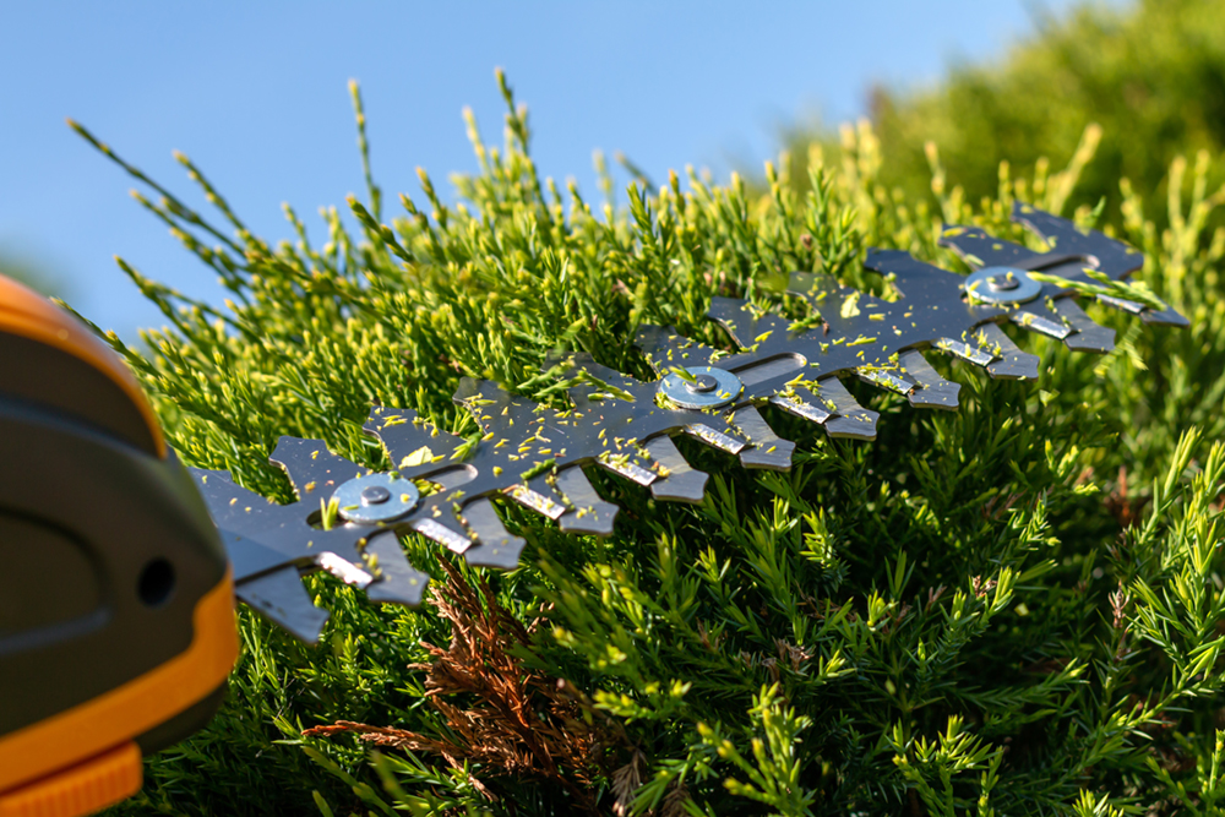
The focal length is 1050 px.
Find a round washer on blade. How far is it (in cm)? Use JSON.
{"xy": [376, 499], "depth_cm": 19.7}
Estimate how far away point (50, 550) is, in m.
0.157
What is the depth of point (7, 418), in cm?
15.3
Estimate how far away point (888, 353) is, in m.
0.239
